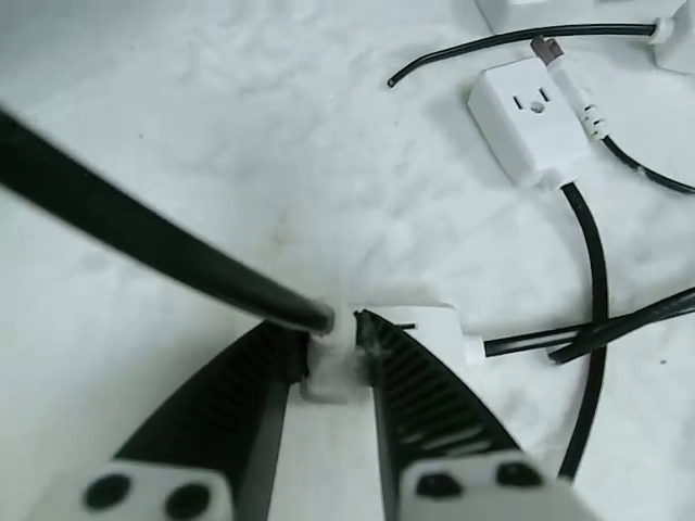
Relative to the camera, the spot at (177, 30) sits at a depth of 23.0 centimetres.
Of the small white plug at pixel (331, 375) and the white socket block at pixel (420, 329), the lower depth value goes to the small white plug.
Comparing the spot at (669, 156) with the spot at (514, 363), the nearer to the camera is the spot at (514, 363).
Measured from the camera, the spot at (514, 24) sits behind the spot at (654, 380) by 6.0 centimetres.
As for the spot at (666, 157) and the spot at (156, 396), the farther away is the spot at (666, 157).
